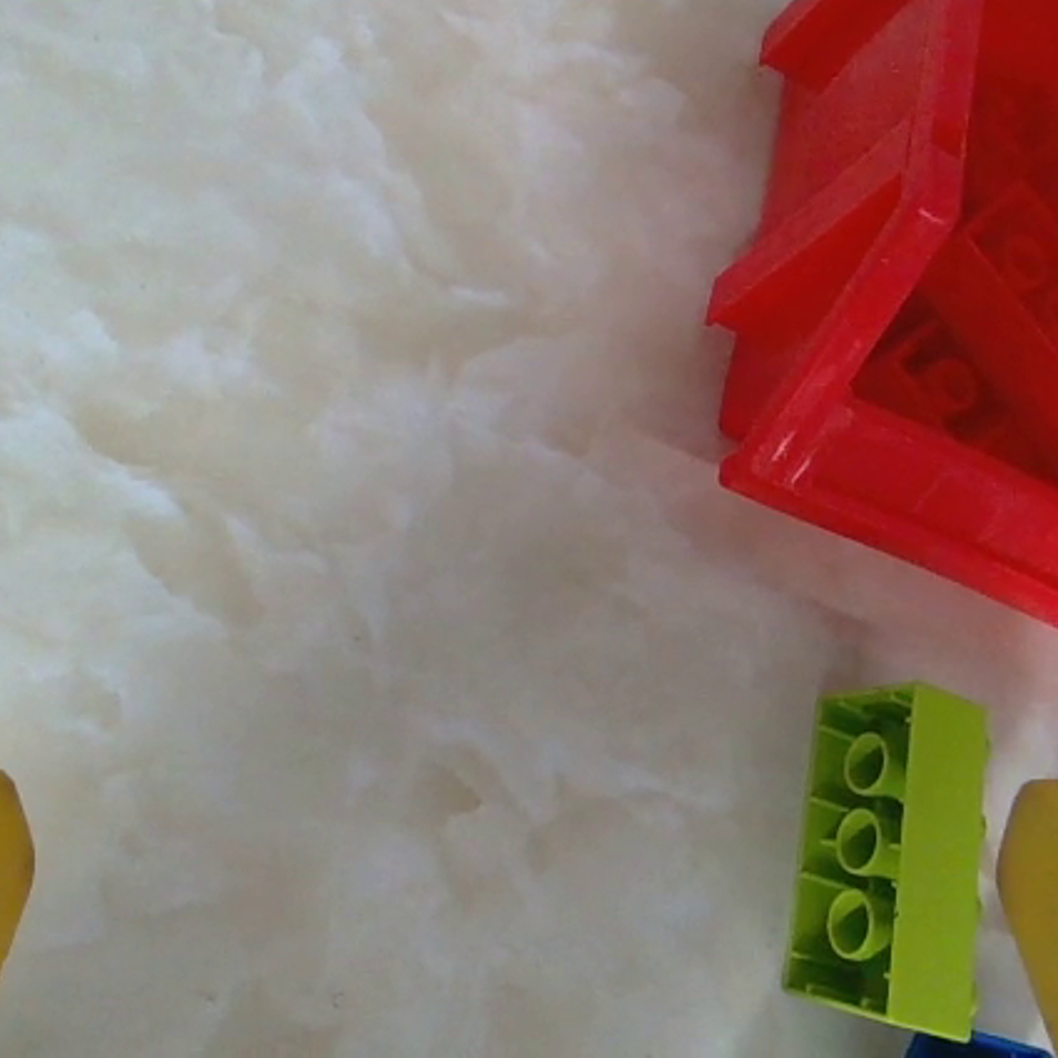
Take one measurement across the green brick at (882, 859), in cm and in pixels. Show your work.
Physical size ≈ 3.6 cm
Edge pixels: (803, 855), (977, 864)
Size in pixels = sqrt((977 - 803)^2 + (864 - 855)^2) = 174 px
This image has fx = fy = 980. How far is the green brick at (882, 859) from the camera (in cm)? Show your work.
Depth = focal length * physical size / size in pixels = 980 * 3.6 / 174 = 20.3 cm
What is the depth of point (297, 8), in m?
0.230
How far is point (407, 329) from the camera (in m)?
0.216
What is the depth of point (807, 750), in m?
0.222
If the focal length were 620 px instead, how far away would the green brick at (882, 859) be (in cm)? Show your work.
Depth = focal length * physical size / size in pixels = 620 * 3.6 / 174 = 12.8 cm
